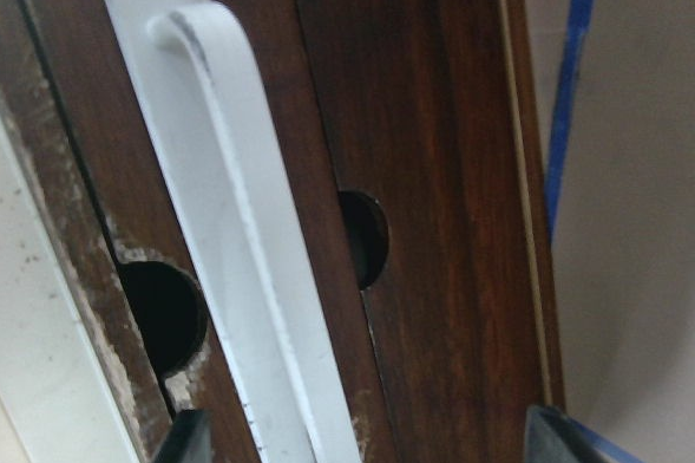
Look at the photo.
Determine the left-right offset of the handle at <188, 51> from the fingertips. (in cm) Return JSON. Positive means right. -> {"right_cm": -4.5}
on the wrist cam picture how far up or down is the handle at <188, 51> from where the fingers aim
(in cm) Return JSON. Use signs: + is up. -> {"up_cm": 9.7}
